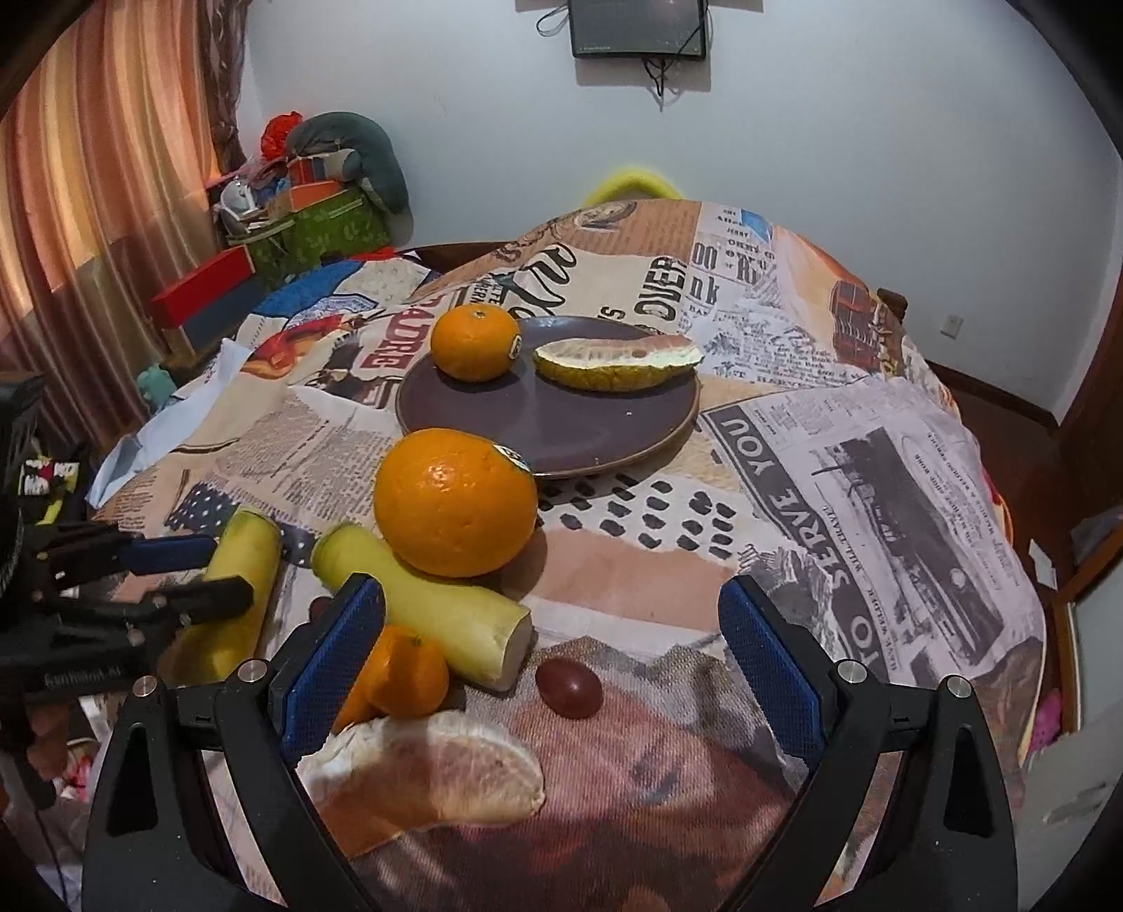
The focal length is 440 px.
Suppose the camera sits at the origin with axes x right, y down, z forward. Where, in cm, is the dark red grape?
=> (0.7, 8.0, 14.1)
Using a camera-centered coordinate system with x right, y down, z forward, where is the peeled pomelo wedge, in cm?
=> (-3.7, 10.4, 11.3)
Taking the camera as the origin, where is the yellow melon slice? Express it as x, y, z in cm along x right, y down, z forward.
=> (4.3, -6.4, 26.5)
